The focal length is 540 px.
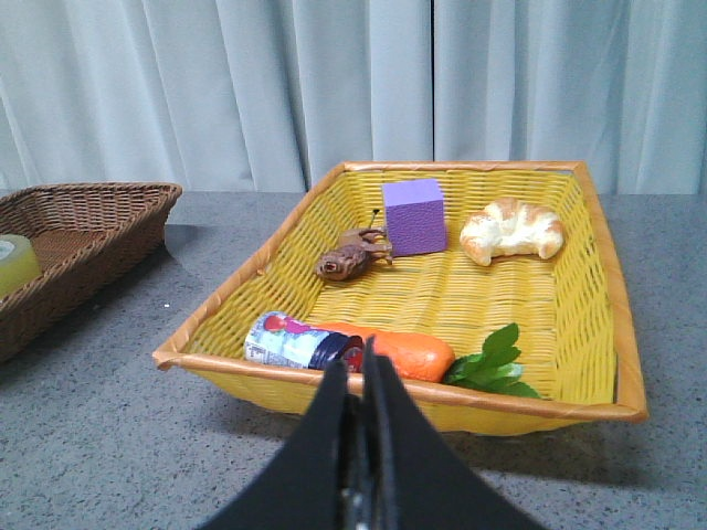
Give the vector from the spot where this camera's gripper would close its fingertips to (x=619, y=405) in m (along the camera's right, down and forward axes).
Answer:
(0.136, 0.048, 0.168)

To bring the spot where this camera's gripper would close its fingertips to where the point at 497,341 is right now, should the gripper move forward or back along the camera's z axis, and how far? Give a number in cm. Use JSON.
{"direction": "forward", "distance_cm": 21.4}

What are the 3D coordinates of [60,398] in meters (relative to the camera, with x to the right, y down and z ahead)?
(-0.225, 0.113, 0.425)

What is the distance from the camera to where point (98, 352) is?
476 millimetres

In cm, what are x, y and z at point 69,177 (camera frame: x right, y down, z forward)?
(-47.9, -12.8, 93.5)

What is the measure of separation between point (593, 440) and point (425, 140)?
486 mm

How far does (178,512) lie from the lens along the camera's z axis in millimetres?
320

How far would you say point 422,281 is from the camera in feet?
1.747

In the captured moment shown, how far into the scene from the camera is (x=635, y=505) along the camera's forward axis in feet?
0.987

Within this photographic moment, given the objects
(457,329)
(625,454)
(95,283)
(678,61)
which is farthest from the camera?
(678,61)

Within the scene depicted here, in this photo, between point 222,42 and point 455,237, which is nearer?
point 455,237

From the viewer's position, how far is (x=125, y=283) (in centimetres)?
59.3

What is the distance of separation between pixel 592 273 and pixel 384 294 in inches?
7.24

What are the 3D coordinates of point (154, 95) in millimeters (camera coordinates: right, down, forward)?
(-292, -234, 816)

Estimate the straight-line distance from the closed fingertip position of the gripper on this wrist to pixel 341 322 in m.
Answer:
0.324

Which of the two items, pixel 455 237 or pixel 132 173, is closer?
pixel 455 237

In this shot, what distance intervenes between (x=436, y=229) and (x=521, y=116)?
0.845ft

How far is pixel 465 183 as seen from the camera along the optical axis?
2.029 ft

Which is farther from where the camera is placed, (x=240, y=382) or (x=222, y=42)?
(x=222, y=42)

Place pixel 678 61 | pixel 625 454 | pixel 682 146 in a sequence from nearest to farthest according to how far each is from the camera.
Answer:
pixel 625 454, pixel 678 61, pixel 682 146

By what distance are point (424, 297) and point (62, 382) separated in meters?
0.314

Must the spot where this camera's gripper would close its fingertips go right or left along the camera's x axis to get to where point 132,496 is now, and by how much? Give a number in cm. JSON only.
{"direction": "left", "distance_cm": 13.6}

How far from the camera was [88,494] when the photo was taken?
338 millimetres

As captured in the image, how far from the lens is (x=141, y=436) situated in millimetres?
379

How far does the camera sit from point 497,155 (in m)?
0.736

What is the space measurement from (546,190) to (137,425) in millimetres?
463

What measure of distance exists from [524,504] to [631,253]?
1.156 ft
